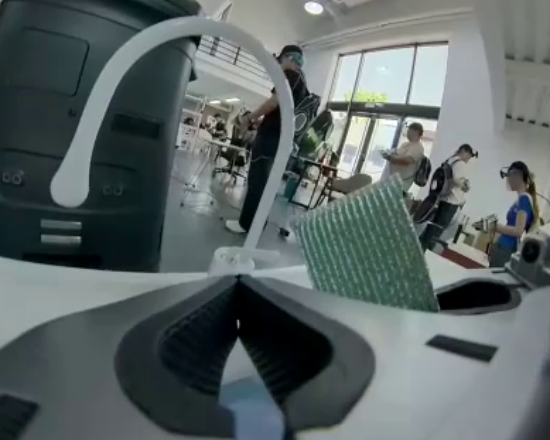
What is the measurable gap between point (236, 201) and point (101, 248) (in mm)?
2229

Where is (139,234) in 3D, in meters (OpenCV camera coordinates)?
(-0.364, 0.052, 0.512)

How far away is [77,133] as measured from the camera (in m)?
0.097

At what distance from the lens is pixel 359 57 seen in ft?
15.352

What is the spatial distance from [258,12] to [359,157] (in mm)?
4701

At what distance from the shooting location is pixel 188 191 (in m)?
2.349

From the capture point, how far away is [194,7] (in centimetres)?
30.5

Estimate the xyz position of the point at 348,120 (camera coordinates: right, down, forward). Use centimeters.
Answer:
(207.4, -257.6, 532.2)

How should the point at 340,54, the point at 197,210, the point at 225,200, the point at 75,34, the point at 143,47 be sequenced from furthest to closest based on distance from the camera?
the point at 340,54 → the point at 225,200 → the point at 197,210 → the point at 75,34 → the point at 143,47

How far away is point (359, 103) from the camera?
4989mm

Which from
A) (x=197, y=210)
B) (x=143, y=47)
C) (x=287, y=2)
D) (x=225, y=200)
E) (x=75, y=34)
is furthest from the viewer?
(x=287, y=2)

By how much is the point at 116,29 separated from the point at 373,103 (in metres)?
5.800

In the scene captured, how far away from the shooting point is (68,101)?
0.831 feet

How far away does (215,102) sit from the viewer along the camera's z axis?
5.357 metres

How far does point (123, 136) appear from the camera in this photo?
1.220 ft

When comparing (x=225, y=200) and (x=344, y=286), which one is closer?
(x=344, y=286)

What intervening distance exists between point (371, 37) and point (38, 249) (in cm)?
640.8

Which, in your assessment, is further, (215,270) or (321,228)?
(215,270)

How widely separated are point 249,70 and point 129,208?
6.194m

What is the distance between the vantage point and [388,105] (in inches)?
173.12

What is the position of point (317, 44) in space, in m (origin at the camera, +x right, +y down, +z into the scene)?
(1.482, -4.996, 4.959)

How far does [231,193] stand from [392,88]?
456.4 centimetres

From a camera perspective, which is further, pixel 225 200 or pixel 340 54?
pixel 340 54
